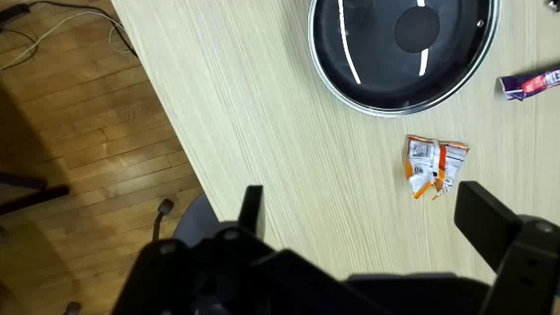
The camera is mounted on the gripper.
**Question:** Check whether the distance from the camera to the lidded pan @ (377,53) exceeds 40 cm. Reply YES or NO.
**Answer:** YES

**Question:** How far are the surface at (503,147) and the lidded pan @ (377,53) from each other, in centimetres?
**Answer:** 31.6

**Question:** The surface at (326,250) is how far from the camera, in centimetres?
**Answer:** 76.3

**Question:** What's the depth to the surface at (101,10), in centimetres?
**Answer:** 121.1

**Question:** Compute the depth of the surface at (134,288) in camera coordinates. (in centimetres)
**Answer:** 9.1

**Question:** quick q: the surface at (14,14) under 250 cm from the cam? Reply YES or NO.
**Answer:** YES

